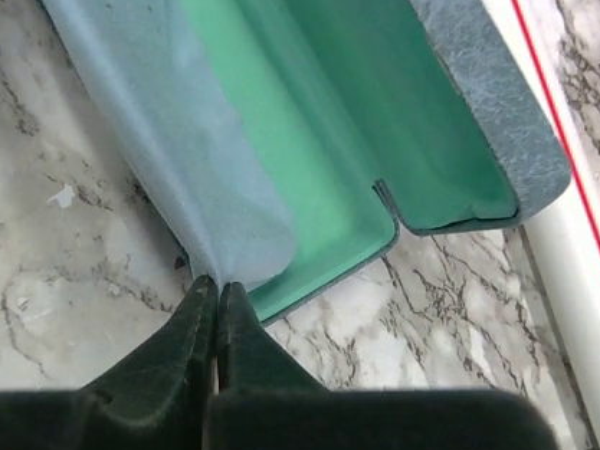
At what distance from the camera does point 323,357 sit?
19.8 cm

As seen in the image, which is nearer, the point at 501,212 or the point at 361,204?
the point at 501,212

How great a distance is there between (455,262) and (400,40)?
10.1 cm

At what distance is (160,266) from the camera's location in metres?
0.187

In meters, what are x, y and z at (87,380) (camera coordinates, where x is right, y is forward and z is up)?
(-0.070, 0.180, -0.051)

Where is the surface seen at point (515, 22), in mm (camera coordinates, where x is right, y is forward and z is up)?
(70, 189, 66)

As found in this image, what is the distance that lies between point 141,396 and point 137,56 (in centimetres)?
10.7

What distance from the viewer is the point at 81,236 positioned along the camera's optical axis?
182 millimetres

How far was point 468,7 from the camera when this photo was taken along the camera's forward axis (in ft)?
0.407

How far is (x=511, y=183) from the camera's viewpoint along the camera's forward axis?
0.407ft

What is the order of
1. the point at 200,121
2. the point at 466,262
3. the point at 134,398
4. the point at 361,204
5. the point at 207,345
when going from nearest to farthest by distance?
1. the point at 134,398
2. the point at 207,345
3. the point at 200,121
4. the point at 361,204
5. the point at 466,262

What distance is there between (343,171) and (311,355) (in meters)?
0.064

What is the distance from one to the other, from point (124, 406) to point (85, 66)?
0.328 ft

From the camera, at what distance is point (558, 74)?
0.739ft

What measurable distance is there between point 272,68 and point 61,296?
0.339 feet

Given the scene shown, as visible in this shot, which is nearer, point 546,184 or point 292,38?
point 546,184

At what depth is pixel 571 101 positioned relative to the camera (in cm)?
22.6

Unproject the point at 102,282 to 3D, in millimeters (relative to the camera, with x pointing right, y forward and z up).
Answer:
(-66, 183, -19)

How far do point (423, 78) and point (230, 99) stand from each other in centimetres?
7.3

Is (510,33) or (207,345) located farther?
(510,33)

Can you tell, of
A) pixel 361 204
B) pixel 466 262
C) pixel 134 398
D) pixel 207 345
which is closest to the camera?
pixel 134 398

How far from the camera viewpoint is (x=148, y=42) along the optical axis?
160 mm

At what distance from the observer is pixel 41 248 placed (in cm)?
17.9
